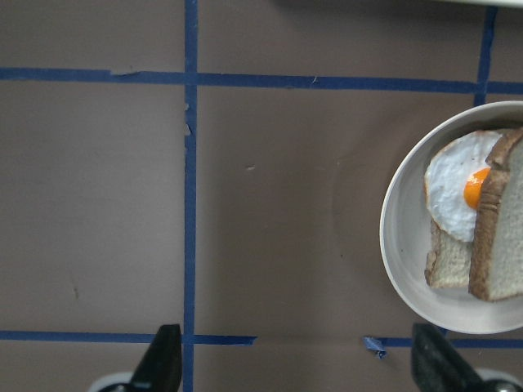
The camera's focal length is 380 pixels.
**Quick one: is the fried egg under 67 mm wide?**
Yes.

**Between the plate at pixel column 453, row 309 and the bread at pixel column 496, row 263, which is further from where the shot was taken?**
The plate.

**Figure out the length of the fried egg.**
80 mm.

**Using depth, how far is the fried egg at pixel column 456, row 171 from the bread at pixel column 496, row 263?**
79 mm.

